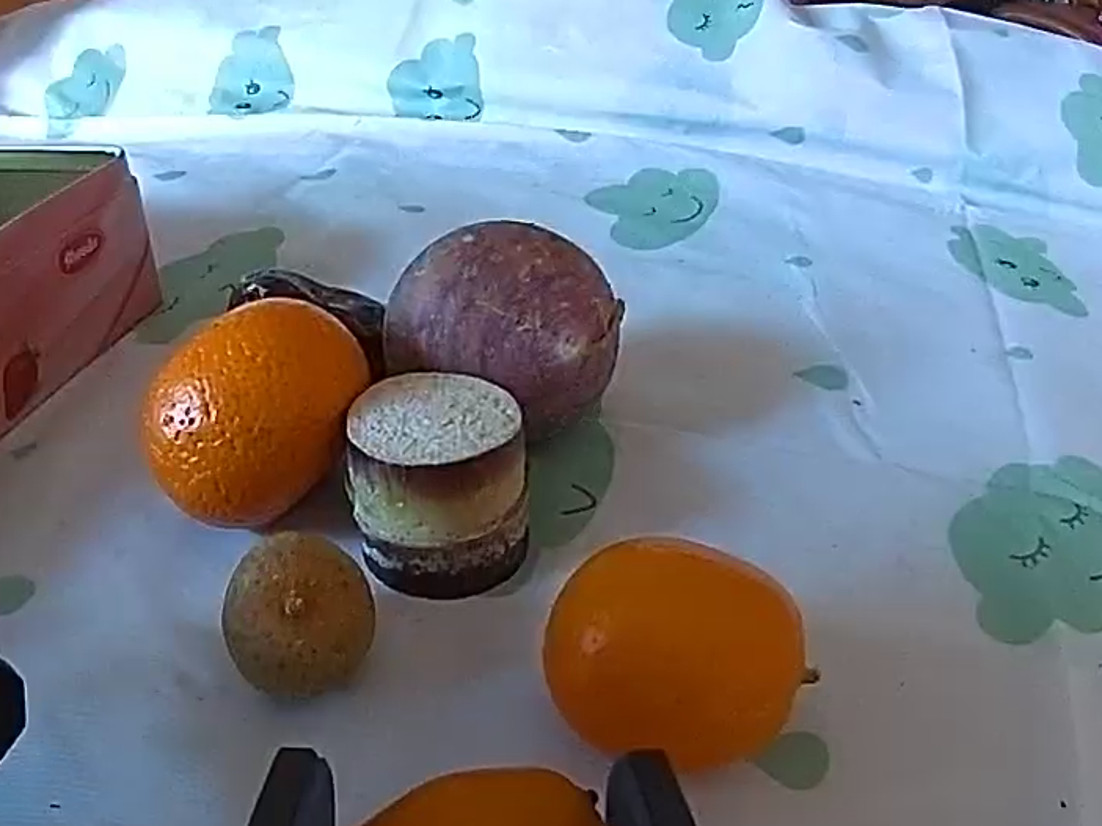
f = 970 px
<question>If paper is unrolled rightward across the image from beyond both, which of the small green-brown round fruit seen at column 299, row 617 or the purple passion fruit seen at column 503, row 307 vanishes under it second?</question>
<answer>the purple passion fruit</answer>
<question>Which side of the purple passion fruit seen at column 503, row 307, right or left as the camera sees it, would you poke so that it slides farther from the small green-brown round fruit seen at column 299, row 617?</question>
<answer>left</answer>
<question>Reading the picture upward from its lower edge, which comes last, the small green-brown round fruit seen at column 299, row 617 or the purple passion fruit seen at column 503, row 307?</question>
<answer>the purple passion fruit</answer>
